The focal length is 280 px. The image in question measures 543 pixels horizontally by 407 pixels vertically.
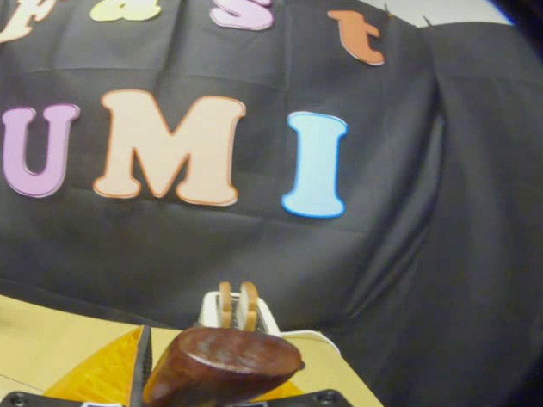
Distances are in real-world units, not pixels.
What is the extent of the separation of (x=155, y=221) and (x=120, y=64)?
0.481 m

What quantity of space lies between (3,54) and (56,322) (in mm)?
876

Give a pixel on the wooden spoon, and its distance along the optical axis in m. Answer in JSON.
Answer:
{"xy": [218, 373], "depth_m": 0.048}

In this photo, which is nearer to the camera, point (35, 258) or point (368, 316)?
point (35, 258)

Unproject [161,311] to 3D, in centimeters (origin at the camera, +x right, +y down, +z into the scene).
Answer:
(-26.8, 31.9, 61.6)

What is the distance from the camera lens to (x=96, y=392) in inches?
2.20

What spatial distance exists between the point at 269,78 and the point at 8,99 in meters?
0.727

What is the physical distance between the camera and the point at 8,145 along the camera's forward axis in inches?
18.11

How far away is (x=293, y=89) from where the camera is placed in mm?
676

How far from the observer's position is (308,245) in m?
0.665

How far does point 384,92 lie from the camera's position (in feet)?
2.470

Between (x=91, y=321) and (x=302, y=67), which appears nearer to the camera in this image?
(x=91, y=321)

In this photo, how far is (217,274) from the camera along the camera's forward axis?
2.087 ft

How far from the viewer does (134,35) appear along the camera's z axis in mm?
555

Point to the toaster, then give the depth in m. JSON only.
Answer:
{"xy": [239, 311], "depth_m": 0.413}

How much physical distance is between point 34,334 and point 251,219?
1.871 feet

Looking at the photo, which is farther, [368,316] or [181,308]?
[368,316]

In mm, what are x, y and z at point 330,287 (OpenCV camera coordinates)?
(164, 236, 672)

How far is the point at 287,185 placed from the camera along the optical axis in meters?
0.666
